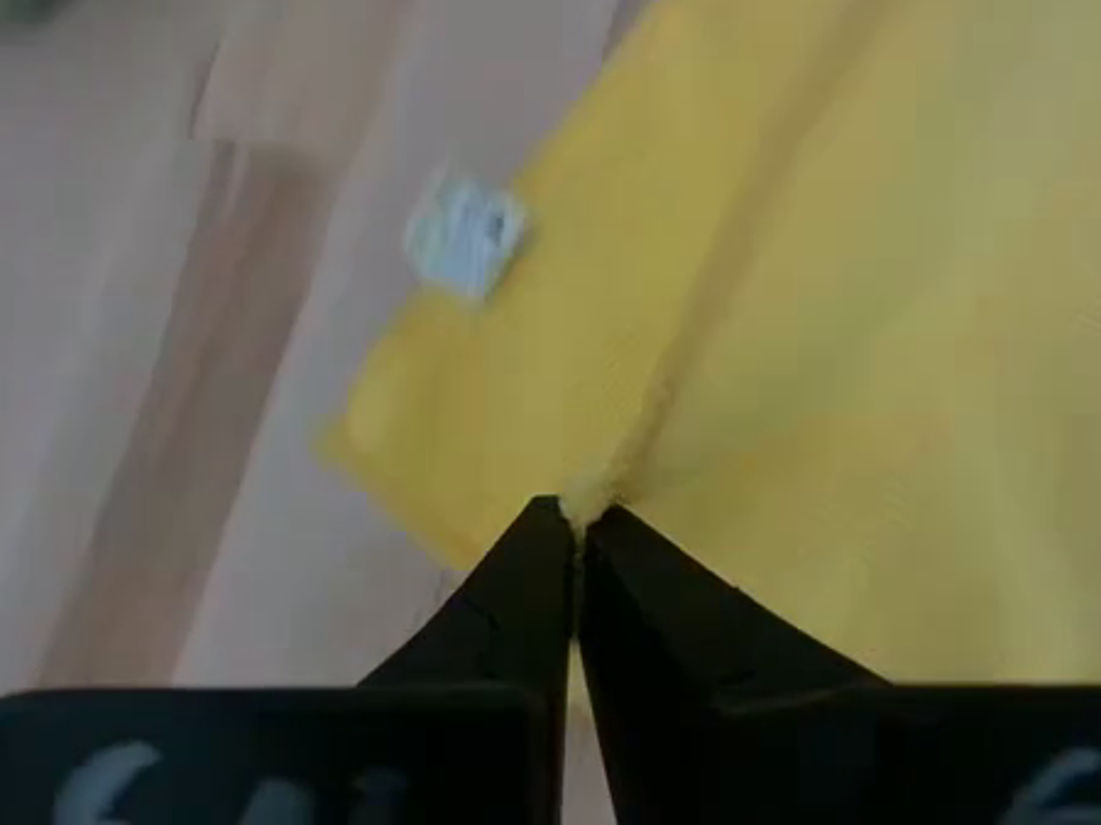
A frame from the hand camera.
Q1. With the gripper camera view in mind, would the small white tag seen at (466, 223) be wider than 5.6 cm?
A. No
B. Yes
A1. A. No

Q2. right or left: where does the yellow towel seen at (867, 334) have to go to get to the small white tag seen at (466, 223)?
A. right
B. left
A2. B. left

